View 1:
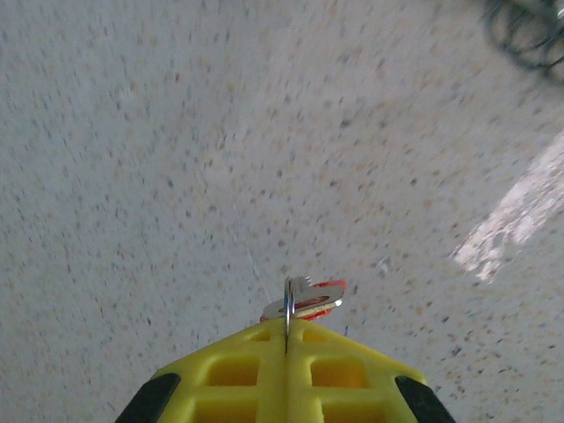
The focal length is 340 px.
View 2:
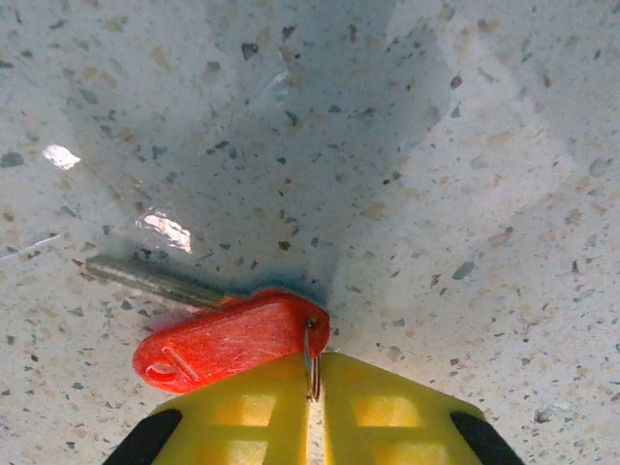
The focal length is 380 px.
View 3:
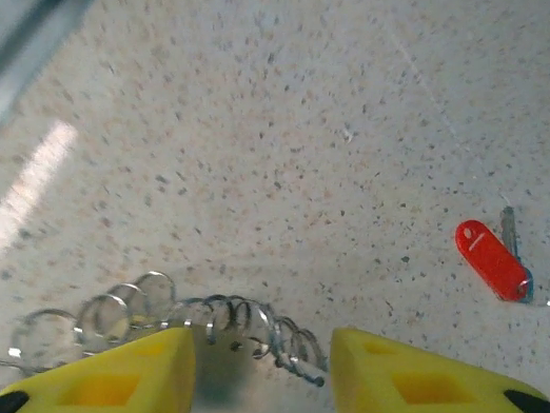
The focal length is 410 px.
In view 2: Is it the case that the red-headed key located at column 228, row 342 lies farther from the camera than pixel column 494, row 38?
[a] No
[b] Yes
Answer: b
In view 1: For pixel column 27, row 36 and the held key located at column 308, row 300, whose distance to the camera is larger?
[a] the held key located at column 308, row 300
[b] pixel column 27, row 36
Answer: b
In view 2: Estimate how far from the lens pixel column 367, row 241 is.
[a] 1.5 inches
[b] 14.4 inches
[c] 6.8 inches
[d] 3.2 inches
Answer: d
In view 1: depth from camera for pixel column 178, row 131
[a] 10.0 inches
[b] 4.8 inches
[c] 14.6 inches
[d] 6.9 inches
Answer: d
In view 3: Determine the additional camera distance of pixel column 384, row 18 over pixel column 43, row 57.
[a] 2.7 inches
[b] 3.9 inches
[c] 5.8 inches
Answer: a
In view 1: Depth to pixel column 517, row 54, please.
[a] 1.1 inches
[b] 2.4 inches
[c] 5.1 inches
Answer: c
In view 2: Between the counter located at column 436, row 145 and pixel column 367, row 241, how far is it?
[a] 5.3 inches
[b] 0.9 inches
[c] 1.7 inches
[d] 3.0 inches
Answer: b
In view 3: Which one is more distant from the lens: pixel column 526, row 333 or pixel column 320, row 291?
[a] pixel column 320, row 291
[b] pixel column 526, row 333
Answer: b
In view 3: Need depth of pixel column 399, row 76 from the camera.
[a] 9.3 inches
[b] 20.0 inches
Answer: a
